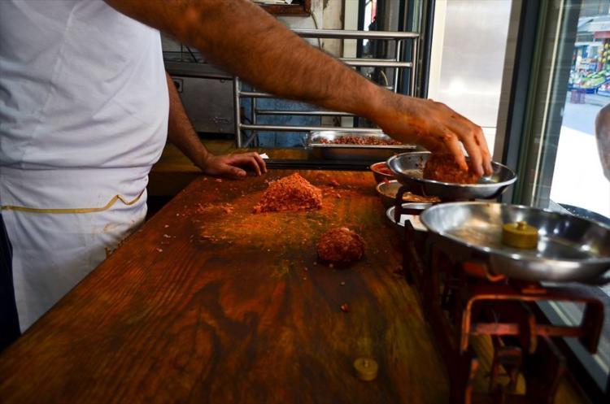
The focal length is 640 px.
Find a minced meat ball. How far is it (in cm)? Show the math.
Pixel: (289, 196)
Edges: (254, 207), (321, 191)
Size in pixels = √((321 - 254)² + (207 - 191)²) = 69 px
True size ≈ 15.7 cm
Distance from the camera = focal length · true size / size in pixels = 640 · 15.7 / 69 = 145.6 cm
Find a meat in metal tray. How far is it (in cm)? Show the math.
Pixel: (353, 150)
Edges: (307, 144), (416, 149)
Size in pixels = √((416 - 307)² + (149 - 144)²) = 109 px
True size ≈ 31.9 cm
Distance from the camera = focal length · true size / size in pixels = 640 · 31.9 / 109 = 187.3 cm
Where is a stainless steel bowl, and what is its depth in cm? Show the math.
Pixel: (449, 190)
Edges: (390, 169), (511, 184)
Size in pixels = √((511 - 390)² + (184 - 169)²) = 122 px
True size ≈ 20.2 cm
Distance from the camera = focal length · true size / size in pixels = 640 · 20.2 / 122 = 106.0 cm
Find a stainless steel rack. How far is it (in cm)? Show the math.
Pixel: (349, 61)
Edges: (235, 128), (419, 38)
Size in pixels = √((419 - 235)² + (128 - 38)²) = 205 px
True size ≈ 63.6 cm
Distance from the camera = focal length · true size / size in pixels = 640 · 63.6 / 205 = 198.6 cm
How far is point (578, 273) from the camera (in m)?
0.785
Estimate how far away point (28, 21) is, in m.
1.201
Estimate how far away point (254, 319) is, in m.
1.017
